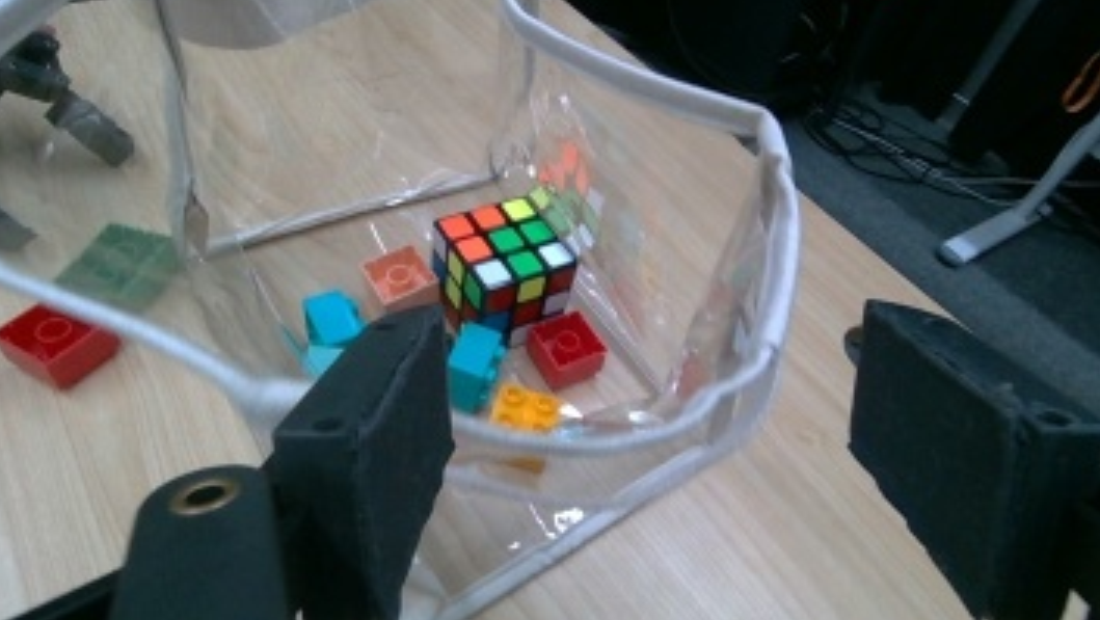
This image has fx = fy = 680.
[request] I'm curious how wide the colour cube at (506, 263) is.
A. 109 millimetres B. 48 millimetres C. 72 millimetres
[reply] C
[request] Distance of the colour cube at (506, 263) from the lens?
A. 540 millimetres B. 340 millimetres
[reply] B
